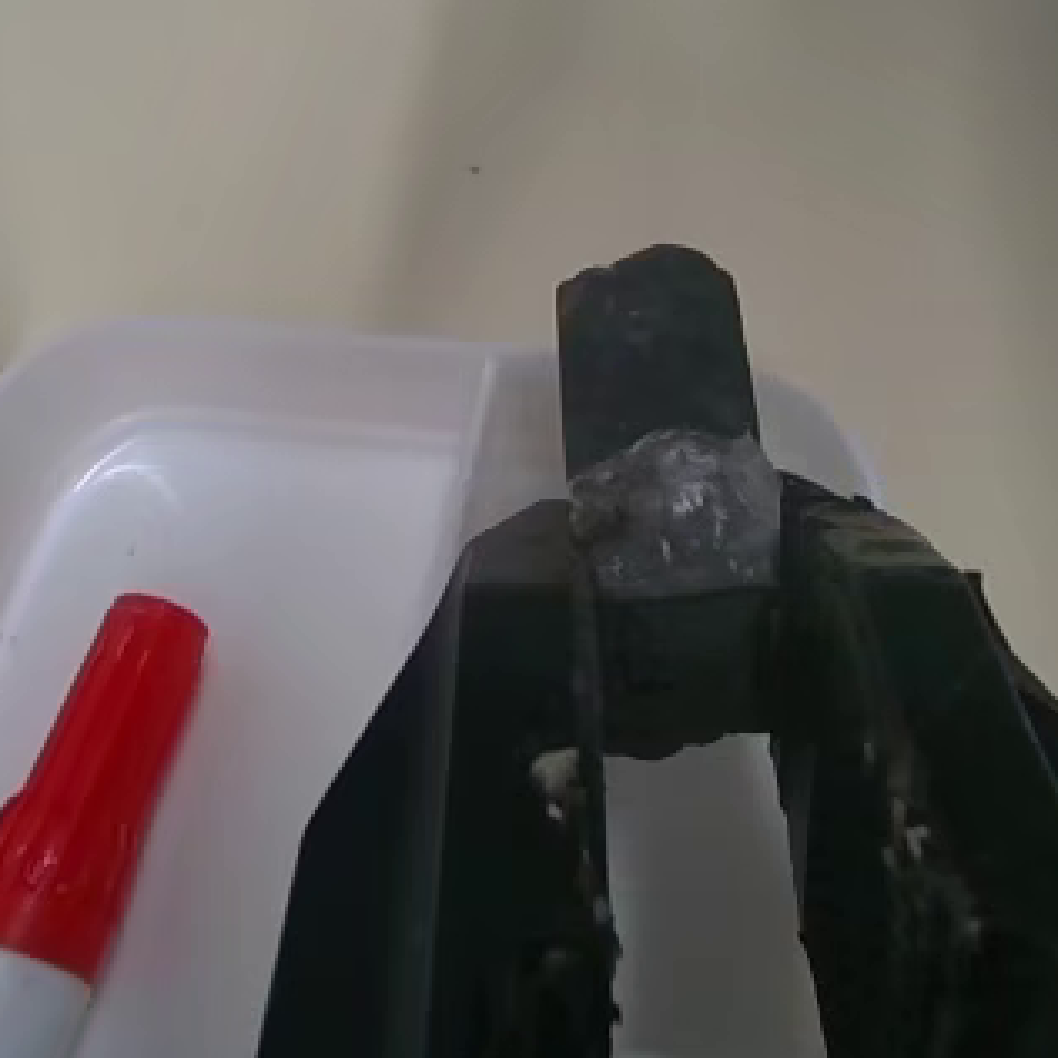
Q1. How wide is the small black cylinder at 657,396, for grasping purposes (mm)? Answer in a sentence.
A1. To fit around the small black cylinder at 657,396, the fingers should spread 14 mm.

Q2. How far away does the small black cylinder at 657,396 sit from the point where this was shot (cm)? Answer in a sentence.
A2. The range from the camera to the small black cylinder at 657,396 is 9.8 cm.

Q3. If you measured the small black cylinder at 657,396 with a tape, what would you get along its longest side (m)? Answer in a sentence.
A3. The longest measurement of the small black cylinder at 657,396 is around 0.040 m.

